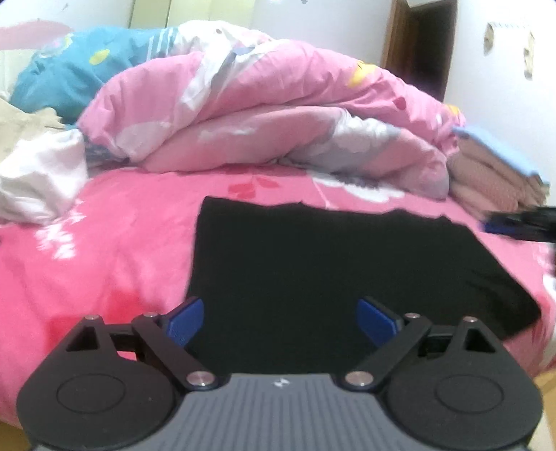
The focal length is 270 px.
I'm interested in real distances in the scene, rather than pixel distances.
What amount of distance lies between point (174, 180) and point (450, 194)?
0.752 meters

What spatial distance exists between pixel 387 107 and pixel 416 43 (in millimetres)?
2647

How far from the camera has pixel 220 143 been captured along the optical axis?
0.492 metres

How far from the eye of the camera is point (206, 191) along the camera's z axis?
17.16 inches

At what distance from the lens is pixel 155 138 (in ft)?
1.496

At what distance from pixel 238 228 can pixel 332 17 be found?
283.9 cm

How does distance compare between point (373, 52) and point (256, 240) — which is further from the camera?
point (373, 52)

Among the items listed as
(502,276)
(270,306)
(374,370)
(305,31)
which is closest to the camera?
(374,370)

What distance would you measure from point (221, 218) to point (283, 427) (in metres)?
0.313

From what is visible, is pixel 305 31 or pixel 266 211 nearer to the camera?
pixel 266 211

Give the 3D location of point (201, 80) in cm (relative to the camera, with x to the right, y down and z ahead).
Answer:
(-13.9, -26.7, 42.8)

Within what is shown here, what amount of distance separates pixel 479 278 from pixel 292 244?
0.271 meters

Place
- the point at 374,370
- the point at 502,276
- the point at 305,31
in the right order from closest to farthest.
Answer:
the point at 374,370
the point at 502,276
the point at 305,31

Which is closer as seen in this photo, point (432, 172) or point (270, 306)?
point (270, 306)

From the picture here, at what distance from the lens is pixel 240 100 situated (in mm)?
471

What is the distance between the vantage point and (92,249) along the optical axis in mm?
244

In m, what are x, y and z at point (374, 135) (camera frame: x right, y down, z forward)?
(0.214, -0.201, 0.546)

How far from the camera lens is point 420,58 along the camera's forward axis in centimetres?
205.2

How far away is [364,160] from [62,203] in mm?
601

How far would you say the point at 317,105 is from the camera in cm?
54.5

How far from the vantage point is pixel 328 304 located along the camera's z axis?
23.6 centimetres

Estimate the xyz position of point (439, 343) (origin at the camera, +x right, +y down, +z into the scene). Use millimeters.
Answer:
(57, 41, 75)

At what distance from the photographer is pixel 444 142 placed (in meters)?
0.738
